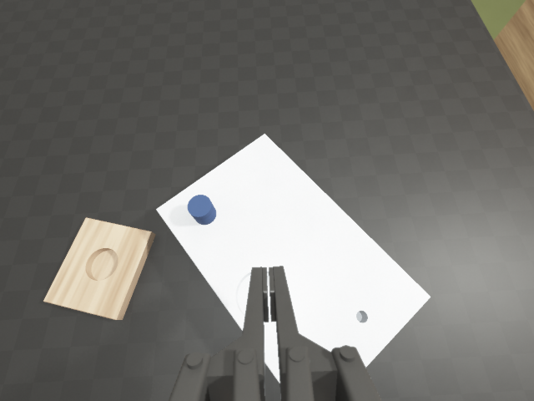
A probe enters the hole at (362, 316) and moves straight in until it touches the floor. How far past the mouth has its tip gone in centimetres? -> 1.1
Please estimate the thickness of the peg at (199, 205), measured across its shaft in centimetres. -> 1.5
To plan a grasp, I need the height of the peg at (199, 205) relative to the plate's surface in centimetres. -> 1.6
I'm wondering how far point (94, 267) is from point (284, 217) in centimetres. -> 15.2
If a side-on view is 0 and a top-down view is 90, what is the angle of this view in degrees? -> 67
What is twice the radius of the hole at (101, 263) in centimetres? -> 2.4
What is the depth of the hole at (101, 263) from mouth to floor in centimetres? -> 0.7
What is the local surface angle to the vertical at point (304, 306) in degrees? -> 90
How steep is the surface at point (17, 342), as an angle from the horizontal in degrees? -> 0
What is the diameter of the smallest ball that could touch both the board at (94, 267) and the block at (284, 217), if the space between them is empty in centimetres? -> 1.5
